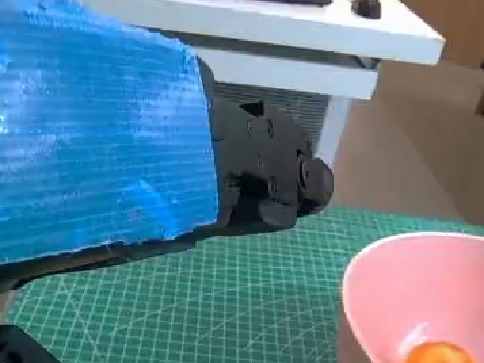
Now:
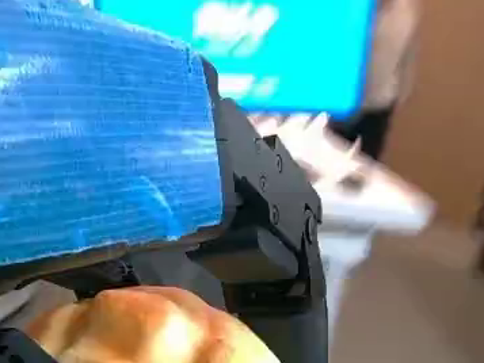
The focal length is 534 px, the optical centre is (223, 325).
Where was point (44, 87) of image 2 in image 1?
on the gripper
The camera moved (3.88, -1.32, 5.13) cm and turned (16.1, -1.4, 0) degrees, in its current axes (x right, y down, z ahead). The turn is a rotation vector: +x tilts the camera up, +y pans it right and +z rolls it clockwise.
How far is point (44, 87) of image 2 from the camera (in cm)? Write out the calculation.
Same point in image 1: it moves with the camera, so can't triangulate
Depth by eye ~ 6.1 cm
